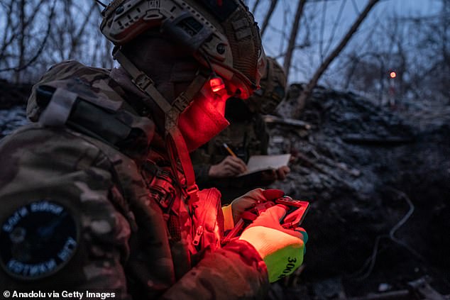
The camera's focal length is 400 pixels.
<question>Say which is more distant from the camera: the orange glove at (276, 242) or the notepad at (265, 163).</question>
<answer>The notepad</answer>
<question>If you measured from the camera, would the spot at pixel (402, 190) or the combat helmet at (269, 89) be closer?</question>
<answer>The combat helmet at (269, 89)</answer>
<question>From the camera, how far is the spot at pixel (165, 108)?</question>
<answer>0.63 m</answer>
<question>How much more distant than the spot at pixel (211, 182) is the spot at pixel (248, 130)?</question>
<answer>0.22 m</answer>
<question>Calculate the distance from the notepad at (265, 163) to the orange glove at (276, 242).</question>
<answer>0.67 m</answer>
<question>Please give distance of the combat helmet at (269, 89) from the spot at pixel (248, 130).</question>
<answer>0.17 m</answer>
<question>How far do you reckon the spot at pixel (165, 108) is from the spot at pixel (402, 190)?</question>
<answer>1.79 m</answer>
